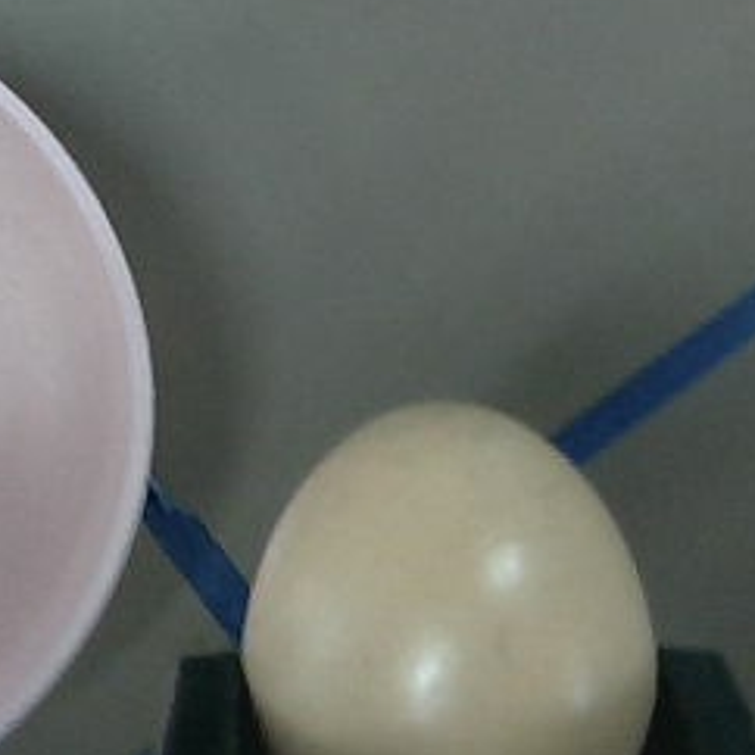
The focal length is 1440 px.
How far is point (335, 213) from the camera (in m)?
0.31
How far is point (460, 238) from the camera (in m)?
0.32
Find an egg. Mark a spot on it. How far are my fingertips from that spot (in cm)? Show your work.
Where the fingertips would meet: pixel (444, 747), depth ≈ 16.0 cm
Egg: pixel (444, 647), depth ≈ 13.3 cm
Forward = object depth - fingertip depth = 13.3 - 16.0 = -2.7 cm
Right of the fingertips ≈ -0.2 cm
Down from the fingertips ≈ -1.9 cm
Straight-line distance = sqrt(forward^2 + right^2 + down^2) = sqrt((-2.7)^2 + (-0.2)^2 + (-1.9)^2) = 3.3 cm
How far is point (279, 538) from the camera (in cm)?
15.3
